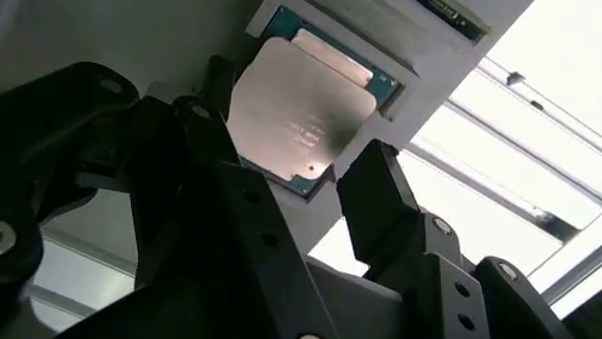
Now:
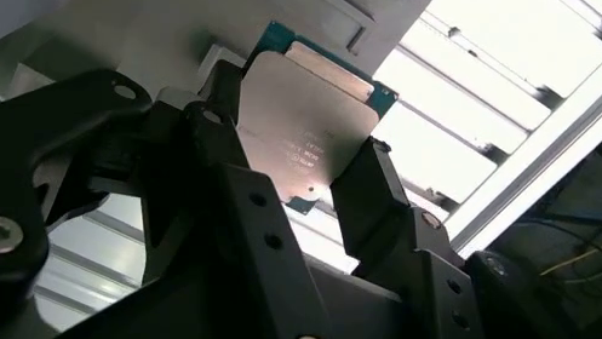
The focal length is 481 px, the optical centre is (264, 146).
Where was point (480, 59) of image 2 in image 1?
[545, 112]
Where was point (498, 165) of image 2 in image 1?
[564, 242]
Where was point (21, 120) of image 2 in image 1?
on the gripper
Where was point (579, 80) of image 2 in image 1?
out of view
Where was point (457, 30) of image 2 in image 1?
[518, 77]
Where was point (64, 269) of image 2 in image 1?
out of view
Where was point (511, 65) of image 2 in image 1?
[589, 123]
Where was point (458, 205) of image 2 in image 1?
hidden
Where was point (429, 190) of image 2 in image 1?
hidden
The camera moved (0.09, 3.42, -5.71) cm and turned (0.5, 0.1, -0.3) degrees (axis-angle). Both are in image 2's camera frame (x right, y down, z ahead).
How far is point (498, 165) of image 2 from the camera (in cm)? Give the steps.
Match in image 1: (564, 242)
Lens distortion: small
Corrected for the turn = (564, 242) rotated by (-0.5, -0.1, 0.3) degrees = (563, 248)
Parallax in y = 248 - 165 = 83 px
Pixels from centre = 248 - 146 = 102 px
Depth = (focal length * move down - pixels from centre * move ahead) / parallax = (481 * 3.42 - 102 * (-5.71)) / 83 = (1645.02 - (-582.42)) / 83 = 2227.44 / 83 = 26.8 cm
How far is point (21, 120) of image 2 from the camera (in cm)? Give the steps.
Match in image 1: it moves with the camera, so can't triangulate
Estimated depth ≈ 8.3 cm
